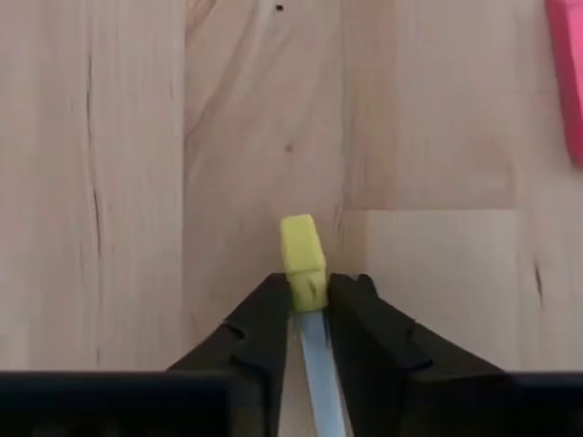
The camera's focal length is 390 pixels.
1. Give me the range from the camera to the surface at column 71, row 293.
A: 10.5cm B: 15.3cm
A
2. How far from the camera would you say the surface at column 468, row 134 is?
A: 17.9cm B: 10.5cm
B
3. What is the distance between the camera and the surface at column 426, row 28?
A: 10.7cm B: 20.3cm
A
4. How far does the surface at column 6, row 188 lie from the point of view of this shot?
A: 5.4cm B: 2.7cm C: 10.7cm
C
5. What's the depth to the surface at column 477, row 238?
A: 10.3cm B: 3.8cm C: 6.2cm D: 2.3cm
A
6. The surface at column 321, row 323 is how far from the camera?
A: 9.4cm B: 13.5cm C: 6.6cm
A
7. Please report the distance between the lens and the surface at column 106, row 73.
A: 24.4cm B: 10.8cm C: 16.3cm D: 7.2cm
B
